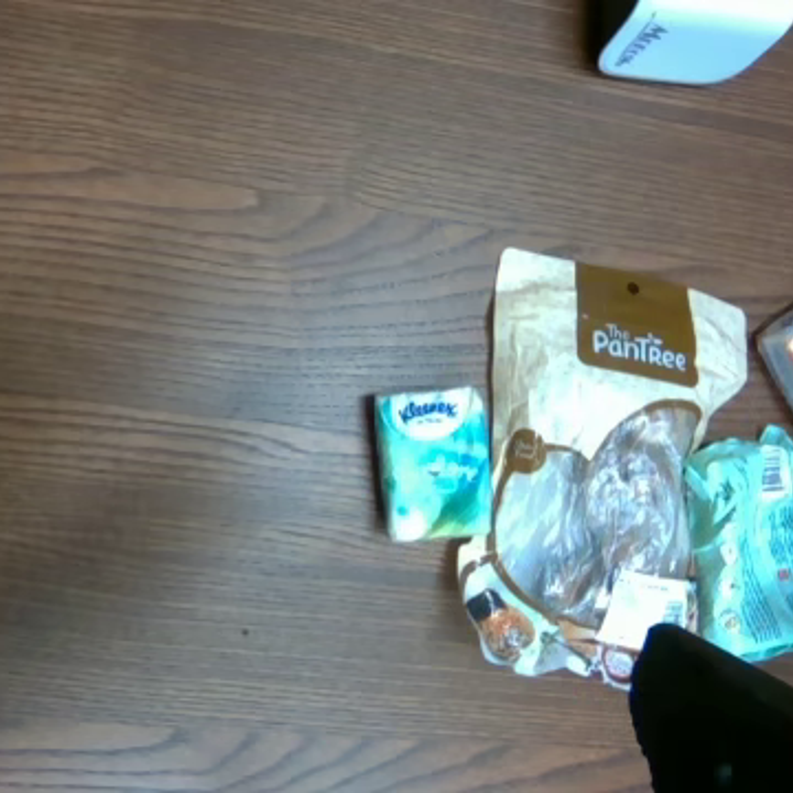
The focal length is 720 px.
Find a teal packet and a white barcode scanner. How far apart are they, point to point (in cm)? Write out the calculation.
Teal packet: pixel (763, 617), depth ≈ 38.6 cm
White barcode scanner: pixel (690, 42), depth ≈ 38.1 cm
Difference in the image plane ≈ 31.4 cm
Depth difference = 38.6 − 38.1 = 0.5 cm
Straight-line distance = √(difference in the image plane² + depth difference²) = √(31.4² + 0.5²) = 31.4 cm
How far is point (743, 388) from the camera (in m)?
0.420
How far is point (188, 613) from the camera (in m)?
0.371
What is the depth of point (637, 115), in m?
0.416
